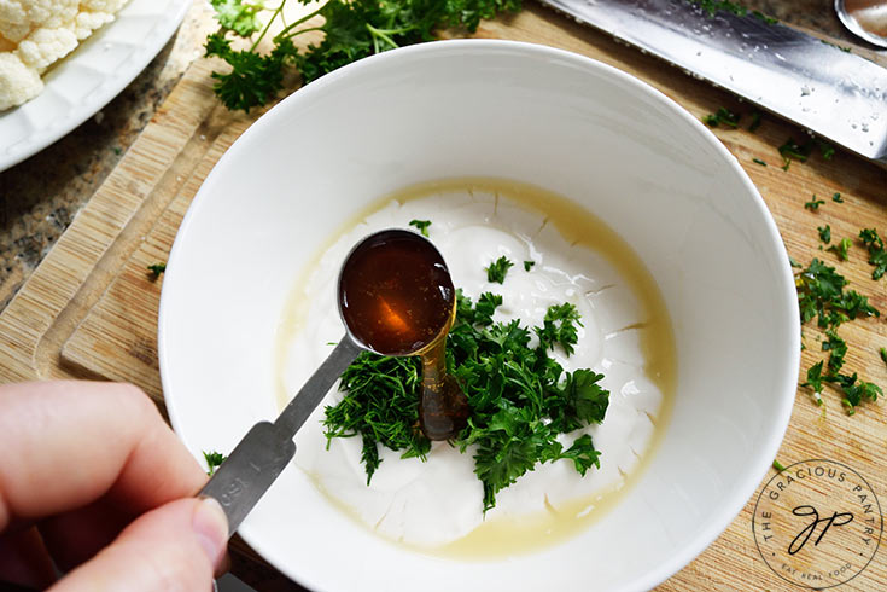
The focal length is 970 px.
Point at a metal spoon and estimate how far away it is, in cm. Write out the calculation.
Location: (280, 433)
Opposite edges: (222, 508), (439, 254)
Size in pixels = √((439 - 222)² + (508 - 254)²) = 334 px
True size ≈ 7.6 cm
Depth = focal length · true size / size in pixels = 970 · 7.6 / 334 = 22.1 cm
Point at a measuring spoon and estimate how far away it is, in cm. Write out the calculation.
Location: (379, 324)
Opposite edges: (225, 512), (444, 263)
Size in pixels = √((444 - 225)² + (512 - 263)²) = 332 px
True size ≈ 8.3 cm
Depth = focal length · true size / size in pixels = 970 · 8.3 / 332 = 24.3 cm
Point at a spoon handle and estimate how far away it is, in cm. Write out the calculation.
Location: (273, 442)
Opposite edges: (222, 508), (352, 341)
Size in pixels = √((352 - 222)² + (508 - 341)²) = 212 px
True size ≈ 4.8 cm
Depth = focal length · true size / size in pixels = 970 · 4.8 / 212 = 22.0 cm
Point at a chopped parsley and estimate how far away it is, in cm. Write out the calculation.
Location: (492, 394)
Opposite edges: (326, 408), (608, 392)
Size in pixels = √((608 - 326)² + (408 - 392)²) = 282 px
True size ≈ 7.5 cm
Depth = focal length · true size / size in pixels = 970 · 7.5 / 282 = 25.8 cm
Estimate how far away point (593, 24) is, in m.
0.298
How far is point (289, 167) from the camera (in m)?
0.267
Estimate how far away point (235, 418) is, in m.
0.254
